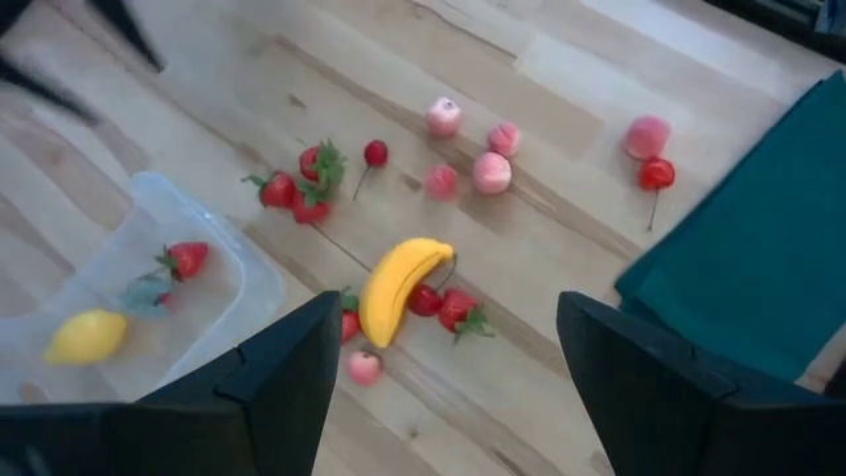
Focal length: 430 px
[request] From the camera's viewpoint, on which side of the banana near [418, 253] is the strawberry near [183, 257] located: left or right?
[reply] left
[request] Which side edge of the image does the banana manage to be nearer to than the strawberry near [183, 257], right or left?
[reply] right
